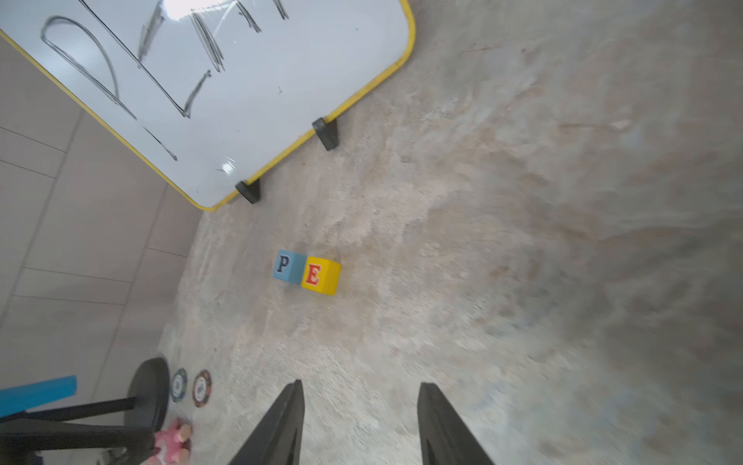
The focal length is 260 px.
Distance from the fingertips to the pink toy: 38.1 cm.
Measured from the fingertips, the block located at (321,275) is 15.7 cm away.
